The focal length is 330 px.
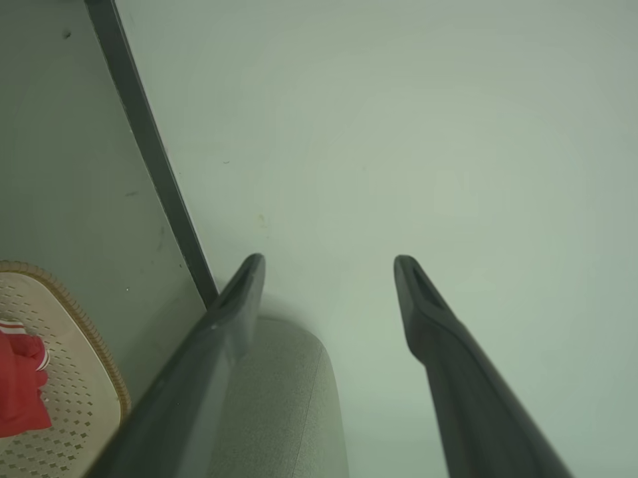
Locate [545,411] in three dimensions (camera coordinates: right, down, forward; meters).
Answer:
(0.615, 0.470, 0.815)

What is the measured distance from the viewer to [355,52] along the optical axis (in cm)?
49.8

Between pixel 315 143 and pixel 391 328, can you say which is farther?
pixel 391 328

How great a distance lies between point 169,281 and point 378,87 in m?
0.582

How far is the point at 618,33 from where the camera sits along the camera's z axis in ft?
1.363

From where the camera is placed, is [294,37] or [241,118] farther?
[241,118]

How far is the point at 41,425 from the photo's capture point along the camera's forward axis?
37.1 cm

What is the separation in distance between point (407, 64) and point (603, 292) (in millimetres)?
585

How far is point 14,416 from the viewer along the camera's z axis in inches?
12.45

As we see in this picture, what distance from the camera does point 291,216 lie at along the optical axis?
66.4cm

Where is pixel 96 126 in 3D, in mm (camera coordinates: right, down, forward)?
(-377, -191, 552)

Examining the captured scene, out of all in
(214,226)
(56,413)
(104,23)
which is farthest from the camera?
(214,226)

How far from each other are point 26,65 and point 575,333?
1.092 meters

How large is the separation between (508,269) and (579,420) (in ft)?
1.885

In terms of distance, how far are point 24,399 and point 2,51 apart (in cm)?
43.4

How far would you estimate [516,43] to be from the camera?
451 mm

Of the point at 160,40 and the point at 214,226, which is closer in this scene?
the point at 160,40

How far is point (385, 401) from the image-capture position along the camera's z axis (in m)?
0.920

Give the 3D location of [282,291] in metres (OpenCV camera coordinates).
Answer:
(-0.088, 0.128, 0.773)

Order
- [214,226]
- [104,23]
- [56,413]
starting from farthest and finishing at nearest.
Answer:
[214,226] → [104,23] → [56,413]

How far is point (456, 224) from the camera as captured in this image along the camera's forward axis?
0.606 m

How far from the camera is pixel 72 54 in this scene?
20.00 inches

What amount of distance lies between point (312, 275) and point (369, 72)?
0.420 metres
